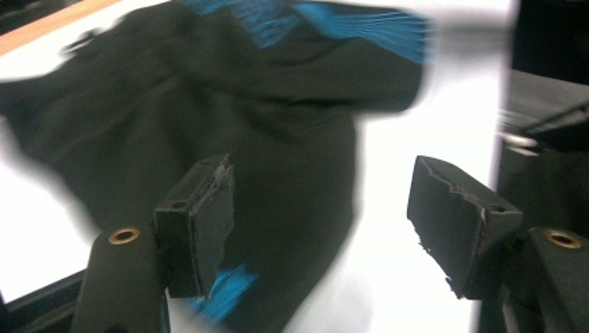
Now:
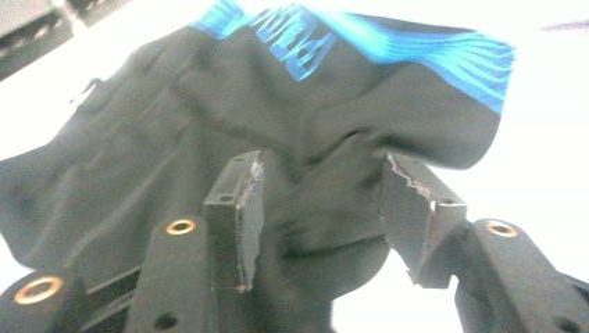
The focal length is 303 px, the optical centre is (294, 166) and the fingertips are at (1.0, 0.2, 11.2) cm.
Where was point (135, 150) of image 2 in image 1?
[119, 89]
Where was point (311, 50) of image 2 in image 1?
[276, 26]
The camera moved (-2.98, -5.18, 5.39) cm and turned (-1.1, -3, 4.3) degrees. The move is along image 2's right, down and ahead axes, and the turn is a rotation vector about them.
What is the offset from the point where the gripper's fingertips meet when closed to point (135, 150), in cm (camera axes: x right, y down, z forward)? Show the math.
Match in image 1: (119, 89)
Lens distortion: small
Without the rotation = (119, 89) rotated by (1.1, 3, -4.3) degrees = (134, 98)
Parallax in y = 98 - 150 = -52 px
Pixels from centre = 98 - 166 = -68 px
Depth = (focal length · move down - pixels from centre · move ahead) / parallax = (303 · (-5.18) - (-68) · 5.39) / (-52) = (-1569.54 - (-366.52)) / (-52) = -1203.02 / (-52) = 23.1 cm
Right of the camera = (x - centre x) · depth / focal length = (135 - 294) · 23.1 / 303 = -12.1 cm
Down from the camera = (y - centre y) · depth / focal length = (150 - 166) · 23.1 / 303 = -1.2 cm
Offset = (right, down, depth) - fingertips = (-12.1, -1.2, 23.1) - (1.0, 0.2, 11.2) = (-13.1, -1.4, 11.9) cm
Would the fingertips close on that exact spot? no
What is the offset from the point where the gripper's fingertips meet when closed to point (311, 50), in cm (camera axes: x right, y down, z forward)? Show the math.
Match in image 1: (276, 26)
Lens distortion: small
Without the rotation = (276, 26) rotated by (1.1, 3, -4.3) degrees = (281, 20)
Parallax in x = 281 - 311 = -30 px
Pixels from centre = 281 - 294 = -13 px
Depth = (focal length · move right - pixels from centre · move ahead) / parallax = (303 · (-2.98) - (-13) · 5.39) / (-30) = (-902.94 - (-70.07)) / (-30) = -832.87 / (-30) = 27.8 cm
Right of the camera = (x - centre x) · depth / focal length = (311 - 294) · 27.8 / 303 = 1.6 cm
Down from the camera = (y - centre y) · depth / focal length = (50 - 166) · 27.8 / 303 = -10.6 cm
Offset = (right, down, depth) - fingertips = (1.6, -10.6, 27.8) - (1.0, 0.2, 11.2) = (0.6, -10.8, 16.6) cm
Would the fingertips close on that exact spot? no
